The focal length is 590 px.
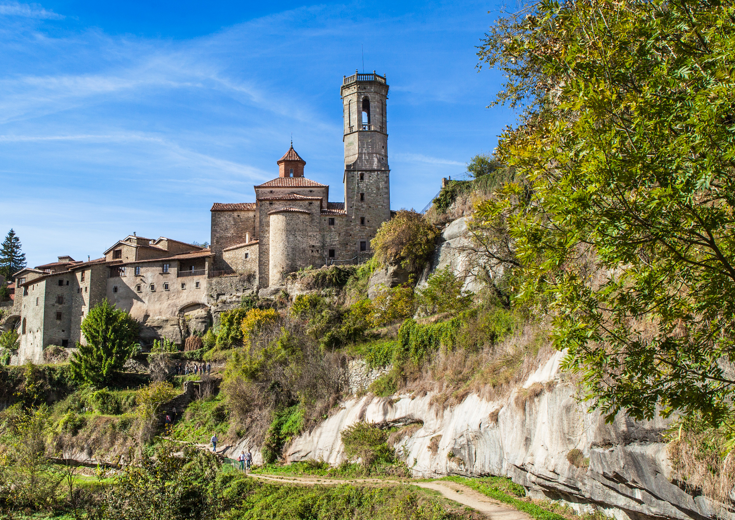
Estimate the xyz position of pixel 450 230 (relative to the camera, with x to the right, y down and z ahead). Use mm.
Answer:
(4569, -1618, 32805)

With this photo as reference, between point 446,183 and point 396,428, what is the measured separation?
60.4 ft

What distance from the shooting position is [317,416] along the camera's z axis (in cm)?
2624

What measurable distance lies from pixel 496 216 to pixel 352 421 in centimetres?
1787

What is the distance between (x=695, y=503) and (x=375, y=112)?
1692 inches

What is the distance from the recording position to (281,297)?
134ft

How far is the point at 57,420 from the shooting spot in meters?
34.3

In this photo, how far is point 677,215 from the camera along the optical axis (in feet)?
19.5

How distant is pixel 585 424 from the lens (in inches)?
462

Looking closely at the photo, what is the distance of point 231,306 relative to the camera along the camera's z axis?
4334cm

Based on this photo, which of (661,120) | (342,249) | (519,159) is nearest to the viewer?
(661,120)

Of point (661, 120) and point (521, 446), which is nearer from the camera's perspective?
point (661, 120)

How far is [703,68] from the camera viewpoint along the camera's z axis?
6.58 m

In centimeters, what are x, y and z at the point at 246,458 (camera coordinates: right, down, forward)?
(-541, 884, 2598)

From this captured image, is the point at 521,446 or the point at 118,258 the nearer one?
the point at 521,446

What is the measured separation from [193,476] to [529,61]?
1355 cm

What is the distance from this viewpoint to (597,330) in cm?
730

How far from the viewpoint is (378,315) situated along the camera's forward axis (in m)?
29.5

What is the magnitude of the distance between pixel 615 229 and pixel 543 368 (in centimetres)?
936

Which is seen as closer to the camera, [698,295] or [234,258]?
[698,295]

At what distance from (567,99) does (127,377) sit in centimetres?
3646

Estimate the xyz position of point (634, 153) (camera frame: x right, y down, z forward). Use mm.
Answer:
(2726, -1094, 6140)

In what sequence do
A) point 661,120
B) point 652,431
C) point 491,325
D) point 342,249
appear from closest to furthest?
point 661,120
point 652,431
point 491,325
point 342,249
